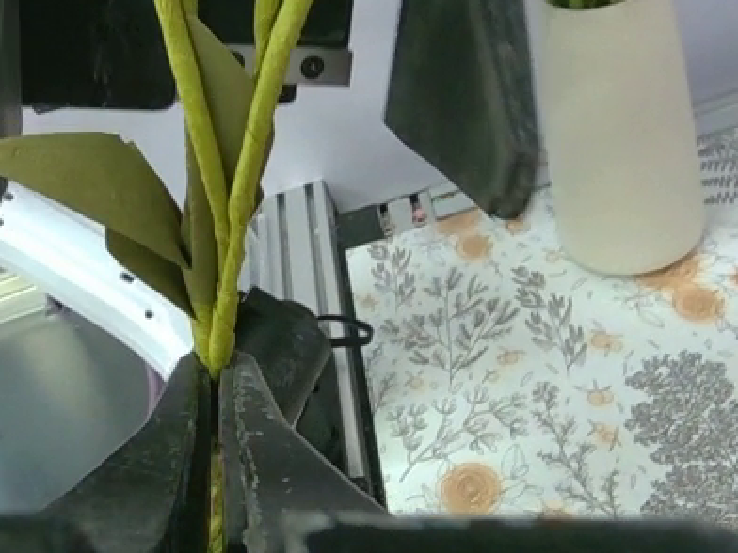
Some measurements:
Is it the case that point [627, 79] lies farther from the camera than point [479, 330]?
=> No
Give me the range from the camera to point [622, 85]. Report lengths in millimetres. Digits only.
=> 515
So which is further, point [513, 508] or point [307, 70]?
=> point [513, 508]
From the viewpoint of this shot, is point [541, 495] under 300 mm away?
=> No
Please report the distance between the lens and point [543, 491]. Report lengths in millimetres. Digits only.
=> 533
